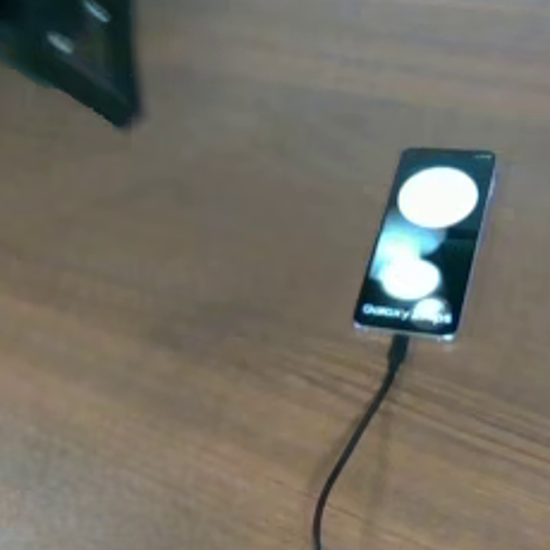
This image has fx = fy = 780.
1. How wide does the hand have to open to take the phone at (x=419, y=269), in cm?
7.0cm
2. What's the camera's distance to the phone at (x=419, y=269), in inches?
21.3in
